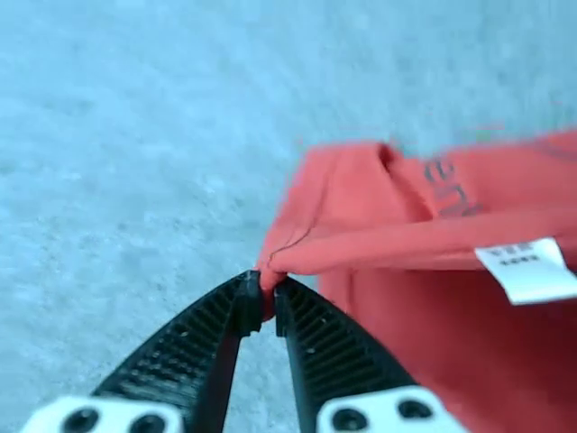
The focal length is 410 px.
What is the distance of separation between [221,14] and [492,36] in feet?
0.545

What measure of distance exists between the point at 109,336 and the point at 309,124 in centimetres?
16.8

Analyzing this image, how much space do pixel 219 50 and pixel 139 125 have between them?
0.072m

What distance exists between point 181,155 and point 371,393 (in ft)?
0.675

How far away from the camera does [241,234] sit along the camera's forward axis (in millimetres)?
231

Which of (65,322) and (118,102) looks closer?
(65,322)

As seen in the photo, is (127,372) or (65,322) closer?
(127,372)

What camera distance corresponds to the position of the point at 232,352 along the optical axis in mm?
108

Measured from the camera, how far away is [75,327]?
0.804 ft

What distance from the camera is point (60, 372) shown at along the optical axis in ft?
0.787

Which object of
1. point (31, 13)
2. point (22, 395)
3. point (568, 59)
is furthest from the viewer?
point (31, 13)

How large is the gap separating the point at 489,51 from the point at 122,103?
0.743ft

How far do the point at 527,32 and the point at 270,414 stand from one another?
0.771 ft

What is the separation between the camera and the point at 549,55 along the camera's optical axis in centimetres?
20.8

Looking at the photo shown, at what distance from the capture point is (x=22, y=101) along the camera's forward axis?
1.007 ft

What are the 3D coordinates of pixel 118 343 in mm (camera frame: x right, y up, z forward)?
(-91, -74, 235)

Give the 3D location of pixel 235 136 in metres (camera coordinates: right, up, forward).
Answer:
(-0.026, 0.046, 0.248)

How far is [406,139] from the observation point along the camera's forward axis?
0.219 metres

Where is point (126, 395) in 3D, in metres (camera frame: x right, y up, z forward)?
(-0.030, -0.035, 0.080)

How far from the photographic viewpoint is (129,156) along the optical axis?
0.267m

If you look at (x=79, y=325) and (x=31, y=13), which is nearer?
(x=79, y=325)

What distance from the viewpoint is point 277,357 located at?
0.208 meters

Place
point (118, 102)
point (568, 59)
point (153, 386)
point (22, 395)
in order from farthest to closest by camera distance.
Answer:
1. point (118, 102)
2. point (22, 395)
3. point (568, 59)
4. point (153, 386)
